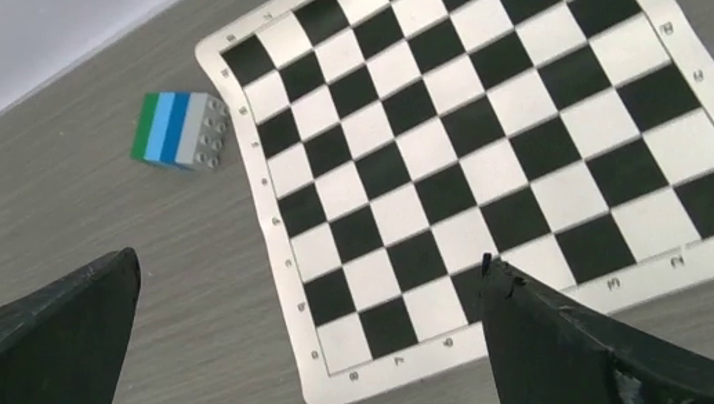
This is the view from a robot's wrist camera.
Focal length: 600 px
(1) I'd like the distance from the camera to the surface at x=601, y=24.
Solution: I'd estimate 414 millimeters.
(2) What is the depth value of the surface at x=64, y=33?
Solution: About 624 millimeters from the camera.
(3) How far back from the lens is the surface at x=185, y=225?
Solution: It's 531 millimeters away.
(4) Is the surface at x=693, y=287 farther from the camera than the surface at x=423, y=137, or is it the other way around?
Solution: It would be the surface at x=423, y=137.
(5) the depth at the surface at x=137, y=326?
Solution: The surface at x=137, y=326 sits about 529 millimeters away.
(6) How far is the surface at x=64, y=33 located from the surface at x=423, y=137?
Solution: I'd say 426 millimeters.
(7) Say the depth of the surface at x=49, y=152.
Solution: It's about 637 millimeters away.
